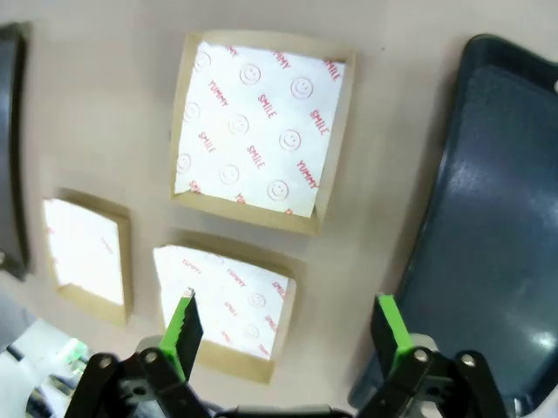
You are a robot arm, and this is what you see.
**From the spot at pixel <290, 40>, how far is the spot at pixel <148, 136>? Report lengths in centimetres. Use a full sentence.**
The Euclidean distance from the spot at pixel <290, 40> to the spot at pixel <148, 136> measures 15.9 centimetres.

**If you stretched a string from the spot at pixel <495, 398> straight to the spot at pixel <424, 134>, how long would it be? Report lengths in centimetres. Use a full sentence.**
The spot at pixel <495, 398> and the spot at pixel <424, 134> sit about 20.9 centimetres from each other.

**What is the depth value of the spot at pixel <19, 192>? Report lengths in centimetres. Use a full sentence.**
The spot at pixel <19, 192> appears at a camera distance of 34.1 centimetres.

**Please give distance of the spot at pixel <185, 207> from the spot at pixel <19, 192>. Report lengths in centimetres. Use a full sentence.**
The direct distance between the spot at pixel <185, 207> and the spot at pixel <19, 192> works out to 28.3 centimetres.

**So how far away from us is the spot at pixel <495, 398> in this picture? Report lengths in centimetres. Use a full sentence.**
As far as I can tell, the spot at pixel <495, 398> is 6.7 centimetres from the camera.

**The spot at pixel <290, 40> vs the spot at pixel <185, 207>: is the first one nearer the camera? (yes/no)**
yes

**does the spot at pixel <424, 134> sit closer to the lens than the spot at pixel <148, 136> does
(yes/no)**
yes

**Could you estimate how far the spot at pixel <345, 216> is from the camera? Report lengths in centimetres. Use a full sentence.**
Measured from the camera, the spot at pixel <345, 216> is 26.6 centimetres away.

